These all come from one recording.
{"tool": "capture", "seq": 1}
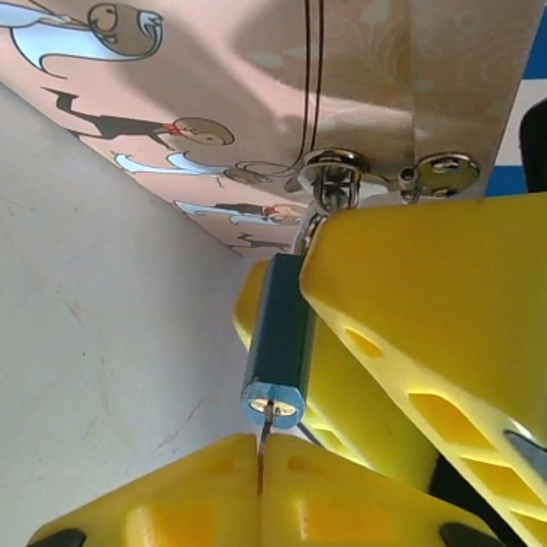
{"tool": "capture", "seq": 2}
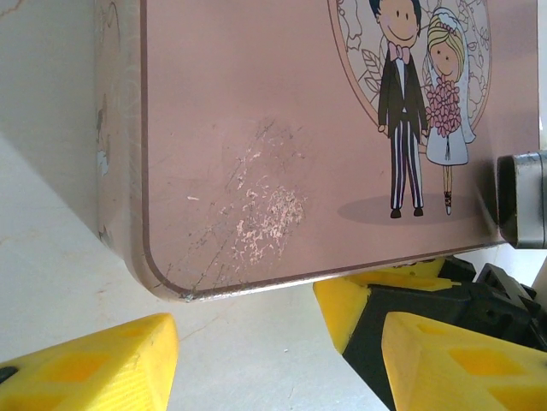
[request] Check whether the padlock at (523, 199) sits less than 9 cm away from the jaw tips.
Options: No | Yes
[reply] No
